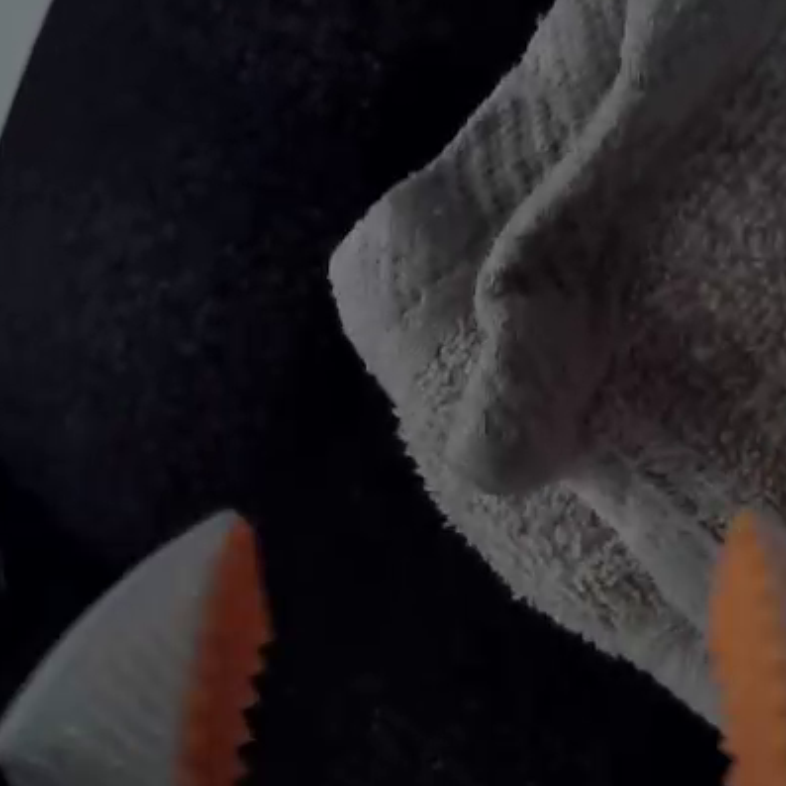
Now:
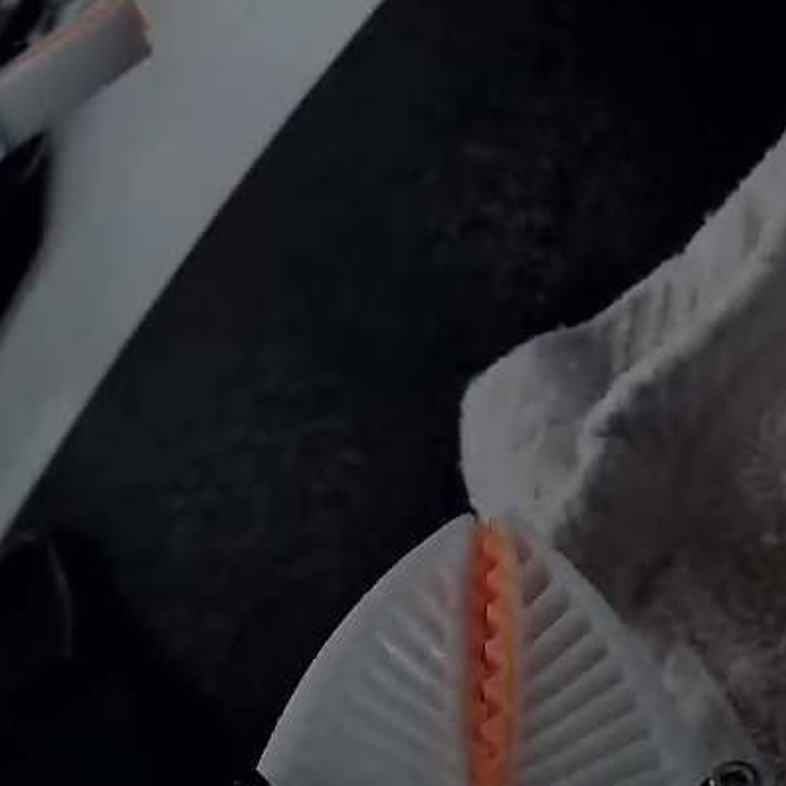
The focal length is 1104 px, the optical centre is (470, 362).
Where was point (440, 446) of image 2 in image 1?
[302, 276]
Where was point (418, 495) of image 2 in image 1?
[295, 331]
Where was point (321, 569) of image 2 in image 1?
[220, 427]
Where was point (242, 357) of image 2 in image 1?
[79, 231]
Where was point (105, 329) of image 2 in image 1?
out of view
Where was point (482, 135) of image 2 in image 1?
out of view
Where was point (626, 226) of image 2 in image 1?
[434, 13]
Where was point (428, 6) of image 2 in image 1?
out of view
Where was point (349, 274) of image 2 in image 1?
[162, 122]
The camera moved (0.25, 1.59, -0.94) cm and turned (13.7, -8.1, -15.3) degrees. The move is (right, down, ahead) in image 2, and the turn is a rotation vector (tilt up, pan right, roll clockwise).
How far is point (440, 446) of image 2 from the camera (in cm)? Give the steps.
In image 1: (302, 276)
Lens distortion: small
Without the rotation = (302, 276) rotated by (-13.7, 8.1, 15.3) degrees = (451, 518)
Parallax in y = 518 − 446 = 72 px
Pixels from centre = 518 − 362 = 156 px
Depth = (focal length × move down − pixels from centre × move ahead) ÷ parallax = (1104 × 1.59 − 156 × (-0.94)) ÷ 72 = (1755.36 − (-146.64)) ÷ 72 = 1902 ÷ 72 = 26.4 cm
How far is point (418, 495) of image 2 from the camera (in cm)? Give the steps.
In image 1: (295, 331)
Lens distortion: small
Without the rotation = (295, 331) rotated by (-13.7, 8.1, 15.3) degrees = (429, 569)
Parallax in y = 569 − 495 = 74 px
Pixels from centre = 569 − 362 = 207 px
Depth = (focal length × move down − pixels from centre × move ahead) ÷ parallax = (1104 × 1.59 − 207 × (-0.94)) ÷ 74 = (1755.36 − (-194.58)) ÷ 74 = 1949.94 ÷ 74 = 26.4 cm
